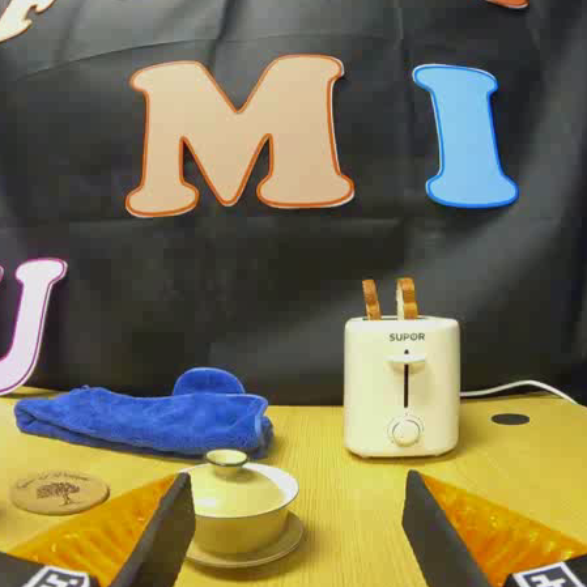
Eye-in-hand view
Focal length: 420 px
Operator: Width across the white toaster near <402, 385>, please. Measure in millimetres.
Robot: about 129 millimetres
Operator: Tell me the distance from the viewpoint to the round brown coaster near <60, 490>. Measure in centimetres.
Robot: about 31.3 centimetres
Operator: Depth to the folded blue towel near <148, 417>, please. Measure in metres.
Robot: about 0.499 metres
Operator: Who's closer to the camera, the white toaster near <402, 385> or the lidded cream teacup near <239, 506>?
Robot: the lidded cream teacup
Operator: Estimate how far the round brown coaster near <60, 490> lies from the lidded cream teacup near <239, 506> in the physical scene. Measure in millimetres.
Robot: about 217 millimetres
